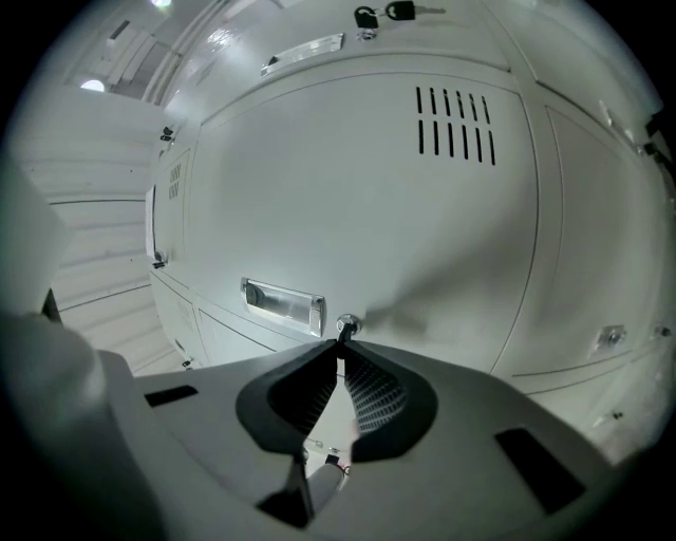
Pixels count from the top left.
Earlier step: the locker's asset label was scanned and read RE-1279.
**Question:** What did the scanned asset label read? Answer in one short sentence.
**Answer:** The asset label read RE-1279.

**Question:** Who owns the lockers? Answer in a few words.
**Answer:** Can't tell from the photo.

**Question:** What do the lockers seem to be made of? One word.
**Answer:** Metal

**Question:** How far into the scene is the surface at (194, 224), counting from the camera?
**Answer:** Maybe 191 millimetres.

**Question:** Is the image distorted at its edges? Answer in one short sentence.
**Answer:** Yes, it has strong fisheye distortion with dark corners.

